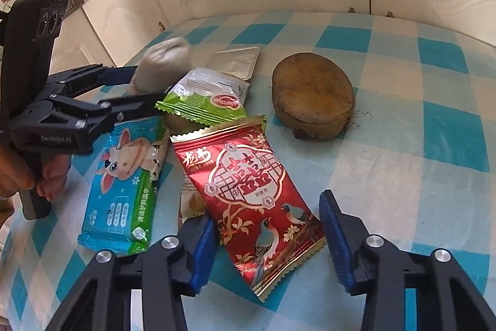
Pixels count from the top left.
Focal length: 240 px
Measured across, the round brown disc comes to 5.8 centimeters.
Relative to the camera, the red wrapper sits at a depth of 10.1 centimeters.
